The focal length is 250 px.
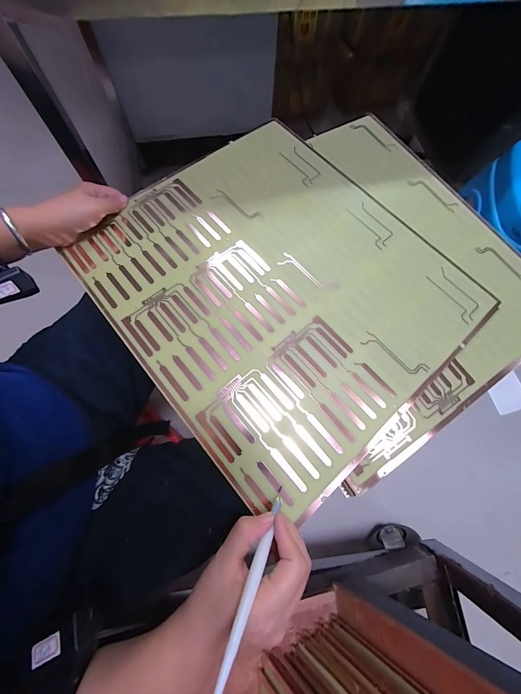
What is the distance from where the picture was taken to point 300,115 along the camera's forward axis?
4.045 feet

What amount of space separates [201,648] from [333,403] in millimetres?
231

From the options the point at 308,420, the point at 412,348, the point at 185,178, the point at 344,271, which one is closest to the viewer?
the point at 308,420

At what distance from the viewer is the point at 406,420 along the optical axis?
28.7 cm

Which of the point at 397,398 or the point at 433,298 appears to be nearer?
the point at 397,398

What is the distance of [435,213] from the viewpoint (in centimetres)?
40.4

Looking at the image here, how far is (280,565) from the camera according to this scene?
0.189 m

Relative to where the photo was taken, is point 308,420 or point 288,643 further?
point 288,643

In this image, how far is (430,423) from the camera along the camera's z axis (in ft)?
0.946

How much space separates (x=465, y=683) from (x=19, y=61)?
895 mm

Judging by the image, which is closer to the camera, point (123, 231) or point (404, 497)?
point (123, 231)

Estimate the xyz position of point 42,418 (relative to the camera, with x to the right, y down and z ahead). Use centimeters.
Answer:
(-25.9, 8.5, 29.8)

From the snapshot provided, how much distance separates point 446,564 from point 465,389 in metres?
0.368

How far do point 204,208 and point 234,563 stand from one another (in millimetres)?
437

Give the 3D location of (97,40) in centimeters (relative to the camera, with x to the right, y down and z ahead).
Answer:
(-46.5, -87.8, 73.4)

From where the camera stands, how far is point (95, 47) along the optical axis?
759mm

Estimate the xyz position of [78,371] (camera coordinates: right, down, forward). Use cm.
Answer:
(-26.3, 3.5, 36.3)

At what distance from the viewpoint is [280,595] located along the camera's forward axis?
0.580 ft

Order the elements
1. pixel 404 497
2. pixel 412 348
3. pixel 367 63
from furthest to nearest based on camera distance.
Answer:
pixel 367 63
pixel 404 497
pixel 412 348

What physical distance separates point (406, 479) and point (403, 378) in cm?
56.8

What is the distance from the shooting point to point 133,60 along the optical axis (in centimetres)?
75.8

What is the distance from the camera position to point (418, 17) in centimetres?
93.1

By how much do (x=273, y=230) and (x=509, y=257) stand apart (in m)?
0.365
